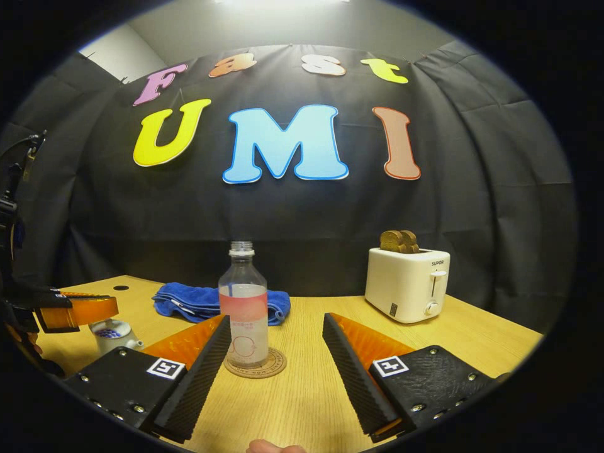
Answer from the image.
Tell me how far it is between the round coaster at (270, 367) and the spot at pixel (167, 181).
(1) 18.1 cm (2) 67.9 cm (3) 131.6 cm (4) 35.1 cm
2

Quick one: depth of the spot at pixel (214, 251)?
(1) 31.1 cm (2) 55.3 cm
2

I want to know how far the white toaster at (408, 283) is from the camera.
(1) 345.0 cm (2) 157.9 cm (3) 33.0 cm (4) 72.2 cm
3

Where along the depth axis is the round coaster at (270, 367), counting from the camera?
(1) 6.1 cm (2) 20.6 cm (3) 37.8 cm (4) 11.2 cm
2

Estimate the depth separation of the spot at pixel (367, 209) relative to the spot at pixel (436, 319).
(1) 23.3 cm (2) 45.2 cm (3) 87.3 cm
1

